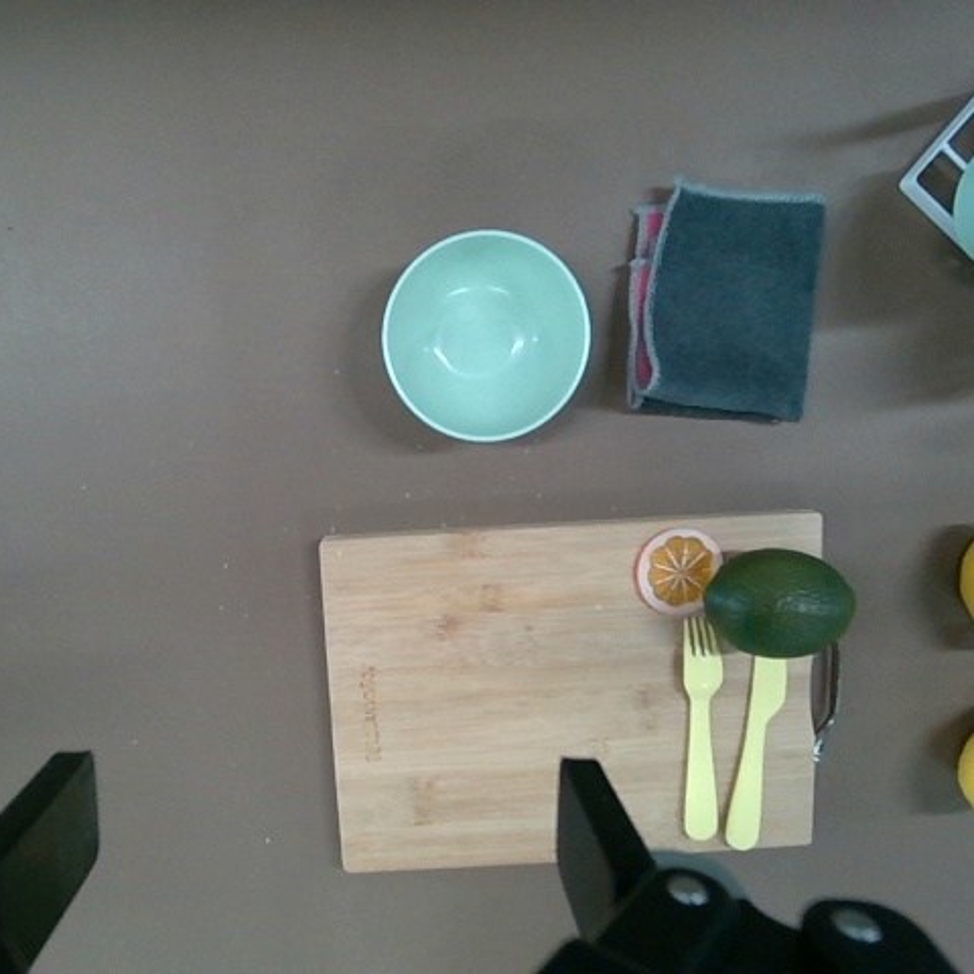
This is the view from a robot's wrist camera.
The z-distance from the camera to the pale green bowl at (488, 315) is 48.8cm.
To face the pale green bowl at (488, 315) head-on, the hand should translate 7.7cm to the right and 13.0cm up.
For the fingers to line up with the cutting board at (496, 654), the hand should shift 8.7cm to the right.
To be in line with the dried orange slice, the fingertips should slide 20.4cm to the right.
Counting only the direction the gripper points, the dried orange slice is ahead of the jaw tips by 34.0cm.
